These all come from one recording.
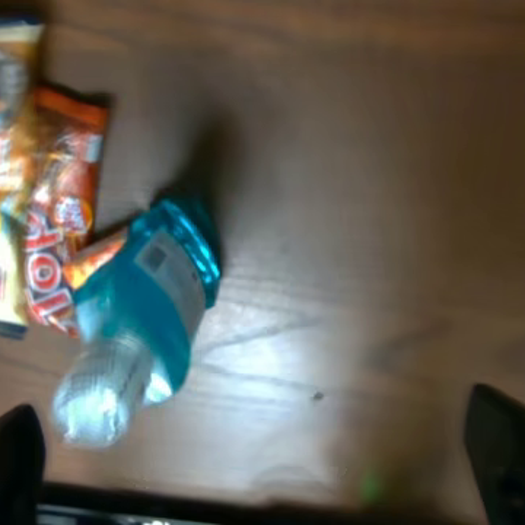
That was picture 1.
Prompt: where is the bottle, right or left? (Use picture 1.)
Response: left

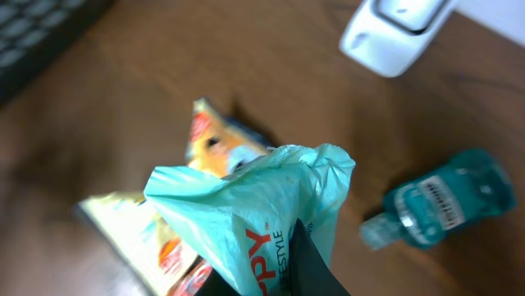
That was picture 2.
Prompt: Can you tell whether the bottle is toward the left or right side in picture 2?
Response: right

